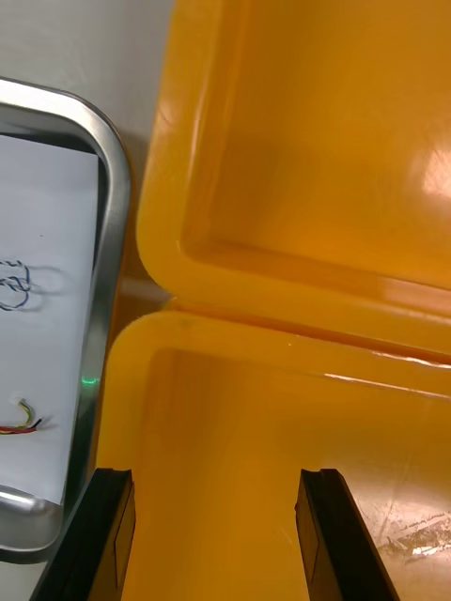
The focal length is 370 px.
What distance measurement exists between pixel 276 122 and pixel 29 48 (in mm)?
130

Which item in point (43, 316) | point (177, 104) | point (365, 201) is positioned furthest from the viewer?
point (43, 316)

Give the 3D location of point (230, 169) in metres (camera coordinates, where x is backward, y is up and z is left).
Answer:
(-0.190, 0.067, -0.007)

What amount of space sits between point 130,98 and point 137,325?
4.79 inches

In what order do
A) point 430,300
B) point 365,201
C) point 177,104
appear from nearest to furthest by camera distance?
point 177,104
point 430,300
point 365,201

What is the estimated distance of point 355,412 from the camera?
217 mm

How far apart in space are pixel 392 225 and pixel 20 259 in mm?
201

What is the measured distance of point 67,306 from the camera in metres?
0.208

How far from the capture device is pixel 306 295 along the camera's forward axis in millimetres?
136

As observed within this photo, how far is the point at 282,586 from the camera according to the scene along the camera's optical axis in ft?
0.811

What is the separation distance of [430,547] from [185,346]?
225 mm

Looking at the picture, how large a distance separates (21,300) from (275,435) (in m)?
0.168

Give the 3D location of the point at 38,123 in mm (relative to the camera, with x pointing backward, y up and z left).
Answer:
(-171, 83, 84)

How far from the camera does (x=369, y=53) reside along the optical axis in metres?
0.175

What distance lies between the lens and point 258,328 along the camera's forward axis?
0.140 meters

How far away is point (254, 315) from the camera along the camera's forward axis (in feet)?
0.456

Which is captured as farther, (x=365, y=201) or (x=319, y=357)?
(x=365, y=201)

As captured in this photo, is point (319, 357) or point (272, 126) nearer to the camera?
point (319, 357)

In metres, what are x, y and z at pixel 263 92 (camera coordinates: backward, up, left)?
(-0.182, 0.103, -0.023)

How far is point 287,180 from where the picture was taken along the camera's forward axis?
19.0 centimetres

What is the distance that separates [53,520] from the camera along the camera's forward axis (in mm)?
225

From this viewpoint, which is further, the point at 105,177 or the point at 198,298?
the point at 105,177

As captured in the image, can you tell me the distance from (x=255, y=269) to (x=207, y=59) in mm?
74
